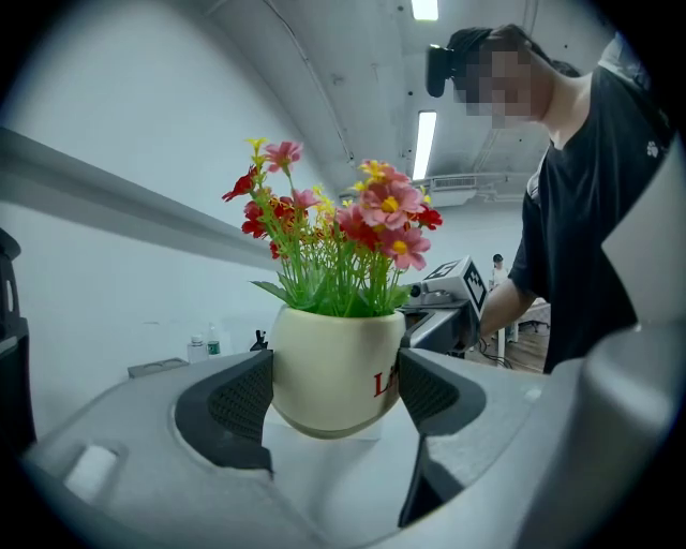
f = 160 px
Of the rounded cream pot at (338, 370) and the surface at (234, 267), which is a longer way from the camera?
The surface at (234, 267) is the more distant one.

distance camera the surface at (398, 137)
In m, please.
Around 1.951 m.

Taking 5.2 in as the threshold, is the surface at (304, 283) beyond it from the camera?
No

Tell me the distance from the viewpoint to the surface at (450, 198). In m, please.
It's roughly 2.852 m from the lens.

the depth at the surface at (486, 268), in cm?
The camera is 272.7 cm from the surface at (486, 268).

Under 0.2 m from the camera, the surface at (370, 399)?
Yes

